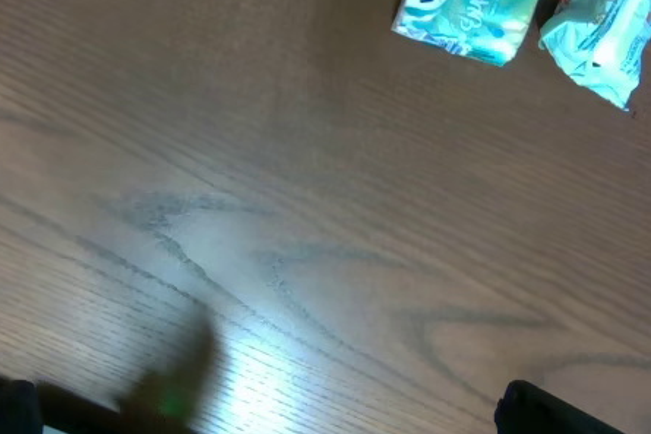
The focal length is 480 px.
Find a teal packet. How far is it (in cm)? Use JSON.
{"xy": [597, 34], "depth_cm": 25.6}
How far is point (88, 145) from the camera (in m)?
0.32
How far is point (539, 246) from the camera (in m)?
0.33
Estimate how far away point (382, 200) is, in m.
0.32
